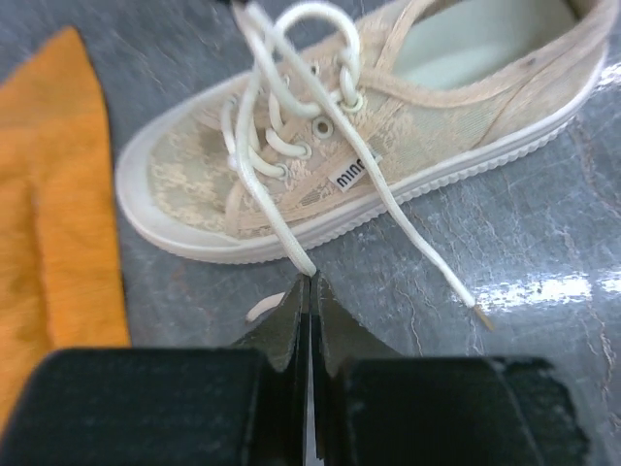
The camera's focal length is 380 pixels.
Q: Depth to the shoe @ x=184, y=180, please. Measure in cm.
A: 20.2 cm
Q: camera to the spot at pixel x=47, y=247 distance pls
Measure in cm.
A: 24.3 cm
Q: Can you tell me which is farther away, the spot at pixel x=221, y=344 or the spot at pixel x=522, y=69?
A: the spot at pixel x=221, y=344
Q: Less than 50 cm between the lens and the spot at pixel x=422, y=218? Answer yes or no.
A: yes
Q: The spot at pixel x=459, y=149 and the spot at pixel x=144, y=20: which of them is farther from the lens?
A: the spot at pixel x=144, y=20
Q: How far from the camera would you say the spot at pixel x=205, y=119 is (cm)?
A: 19.0 cm
